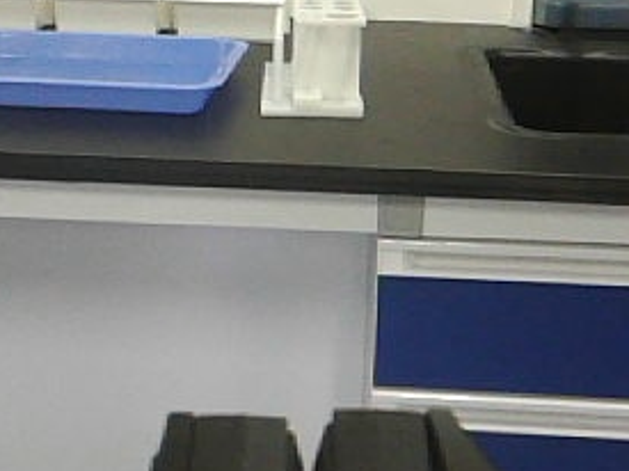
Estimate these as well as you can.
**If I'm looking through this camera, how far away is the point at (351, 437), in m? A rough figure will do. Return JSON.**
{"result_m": 0.1}

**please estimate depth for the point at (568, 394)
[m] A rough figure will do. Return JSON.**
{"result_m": 1.0}

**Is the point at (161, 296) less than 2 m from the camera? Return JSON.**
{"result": true}

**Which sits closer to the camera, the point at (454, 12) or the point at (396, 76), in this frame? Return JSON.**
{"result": "point at (396, 76)"}

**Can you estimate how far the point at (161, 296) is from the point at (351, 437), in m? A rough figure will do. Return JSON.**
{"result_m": 1.3}

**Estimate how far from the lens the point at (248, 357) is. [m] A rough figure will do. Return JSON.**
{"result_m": 1.4}

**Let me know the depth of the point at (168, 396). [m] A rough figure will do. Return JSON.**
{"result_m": 1.4}

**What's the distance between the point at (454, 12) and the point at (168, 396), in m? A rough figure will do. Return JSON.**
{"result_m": 0.7}

